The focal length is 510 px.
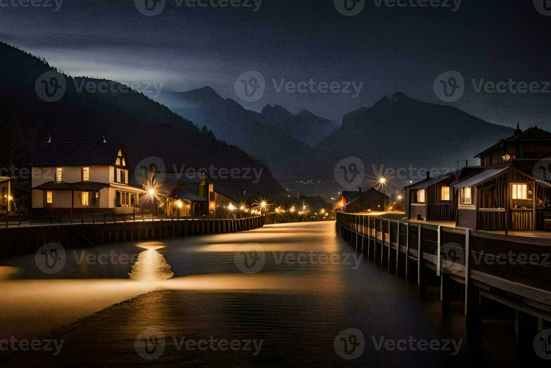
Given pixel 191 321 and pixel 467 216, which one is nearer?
pixel 191 321

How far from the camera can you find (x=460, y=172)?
1507 inches

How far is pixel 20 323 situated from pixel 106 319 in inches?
103

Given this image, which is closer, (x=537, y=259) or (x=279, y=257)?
(x=537, y=259)

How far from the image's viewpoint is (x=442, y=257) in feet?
54.0

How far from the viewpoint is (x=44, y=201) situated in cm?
6053

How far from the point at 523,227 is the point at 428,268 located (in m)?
7.39

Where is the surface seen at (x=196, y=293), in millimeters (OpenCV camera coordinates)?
(-3342, 4629, 21500)

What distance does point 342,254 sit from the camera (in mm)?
43062

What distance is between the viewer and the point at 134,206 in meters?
66.8

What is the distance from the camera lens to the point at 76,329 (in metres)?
15.0

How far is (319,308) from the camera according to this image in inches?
744

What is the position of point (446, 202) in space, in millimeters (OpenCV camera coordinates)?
(13246, 1439, 39375)

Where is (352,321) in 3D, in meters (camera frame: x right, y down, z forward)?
(2.52, 4.50, 16.67)

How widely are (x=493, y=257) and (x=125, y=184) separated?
203 ft

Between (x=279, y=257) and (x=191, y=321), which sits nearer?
(x=191, y=321)

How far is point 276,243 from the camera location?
56.9m

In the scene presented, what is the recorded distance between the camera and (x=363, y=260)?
36.2 metres

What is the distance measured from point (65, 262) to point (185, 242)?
20447mm

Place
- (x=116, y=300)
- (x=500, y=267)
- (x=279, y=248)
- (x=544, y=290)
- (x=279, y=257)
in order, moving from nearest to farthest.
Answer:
(x=544, y=290)
(x=500, y=267)
(x=116, y=300)
(x=279, y=257)
(x=279, y=248)

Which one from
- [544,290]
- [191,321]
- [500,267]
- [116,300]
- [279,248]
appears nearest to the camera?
[544,290]

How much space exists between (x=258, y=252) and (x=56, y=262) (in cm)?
1693

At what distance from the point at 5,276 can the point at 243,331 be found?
17463mm
